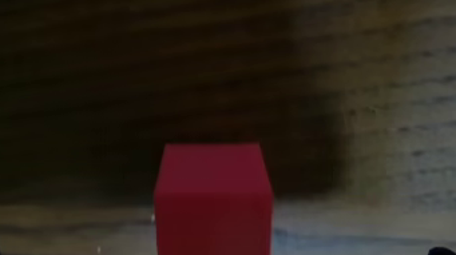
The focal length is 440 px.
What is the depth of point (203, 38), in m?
0.111
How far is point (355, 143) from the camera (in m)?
0.121
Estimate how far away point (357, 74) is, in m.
0.117
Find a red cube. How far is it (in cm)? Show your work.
Pixel: (213, 187)
Edges: (155, 214), (270, 214)
Span in pixels = 270 - 155 = 115 px
Real span ≈ 2.5 cm
Distance = focal length · real span / span in pixels = 440 · 2.5 / 115 = 9.6 cm
